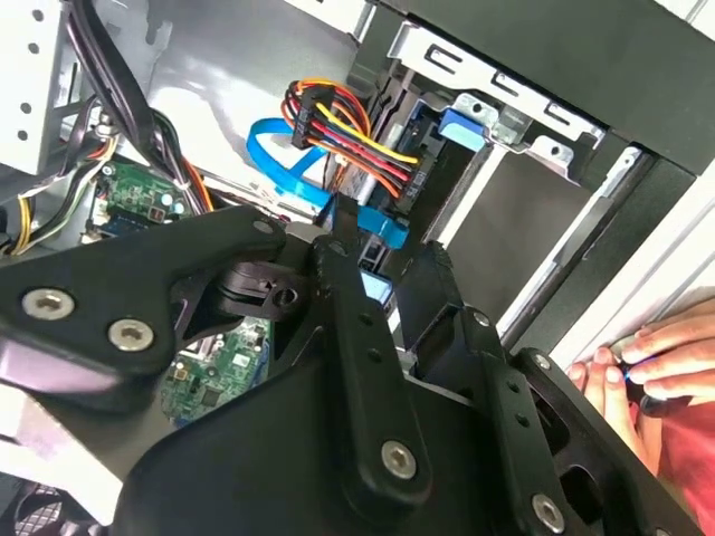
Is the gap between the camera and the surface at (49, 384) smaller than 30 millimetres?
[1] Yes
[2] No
[2]

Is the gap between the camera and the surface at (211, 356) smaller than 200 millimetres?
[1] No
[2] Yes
[1]

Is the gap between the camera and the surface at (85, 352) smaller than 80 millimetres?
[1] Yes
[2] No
[1]

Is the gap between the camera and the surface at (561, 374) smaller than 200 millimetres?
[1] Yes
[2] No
[1]

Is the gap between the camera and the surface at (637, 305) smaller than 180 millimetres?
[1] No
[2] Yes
[1]

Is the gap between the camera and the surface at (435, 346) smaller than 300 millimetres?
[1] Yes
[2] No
[1]

